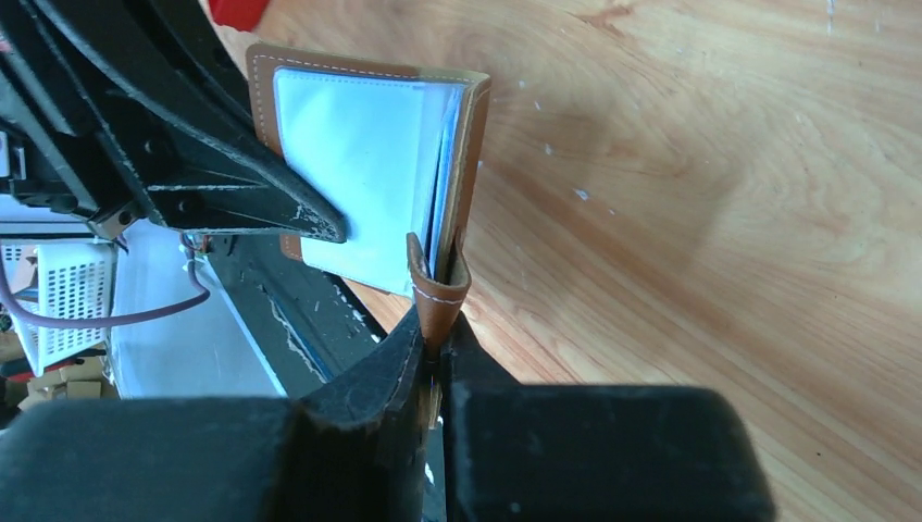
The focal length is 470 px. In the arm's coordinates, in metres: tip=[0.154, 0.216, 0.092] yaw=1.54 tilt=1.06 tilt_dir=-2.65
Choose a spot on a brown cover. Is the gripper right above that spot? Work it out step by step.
Brown cover: pixel (439, 296)
Where the gripper would land: (562, 295)
Error right in the picture ≈ 0.027 m (as if seen from straight overhead; perspective puts the point's pixel left of the landing spot)
Error up in the picture ≈ 0.010 m
Picture right, in the arm's axes = (cos(yaw), sin(yaw)) = (cos(1.54), sin(1.54)) = (0.031, 1.000)
Picture up, in the arm's axes = (-sin(yaw), cos(yaw)) = (-1.000, 0.031)
Move = error right · picture right + error up · picture up = 0.027 · (0.031, 1.000) + 0.010 · (-1.000, 0.031) = (-0.009, 0.027) m
New position = tip + move = (0.154, 0.216) + (-0.009, 0.027) = (0.145, 0.243) m
Distance to move = √((-0.009)² + 0.027²) = 0.028 m
Lined up (within 0.02 m)? 0.028 ≥ 0.02, so no
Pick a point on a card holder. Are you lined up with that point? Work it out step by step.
Card holder: pixel (373, 124)
Where the gripper would land: (562, 295)
Error right in the picture ≈ -0.026 m
Error up in the picture ≈ 0.064 m
Picture right, in the arm's axes = (cos(yaw), sin(yaw)) = (cos(1.54), sin(1.54)) = (0.031, 1.000)
Picture up, in the arm's axes = (-sin(yaw), cos(yaw)) = (-1.000, 0.031)
Move = error right · picture right + error up · picture up = -0.026 · (0.031, 1.000) + 0.064 · (-1.000, 0.031) = (-0.065, -0.024) m
New position = tip + move = (0.154, 0.216) + (-0.065, -0.024) = (0.089, 0.192) m
Distance to move = √((-0.065)² + (-0.024)²) = 0.069 m
Lined up (within 0.02 m)? 0.069 ≥ 0.02, so no
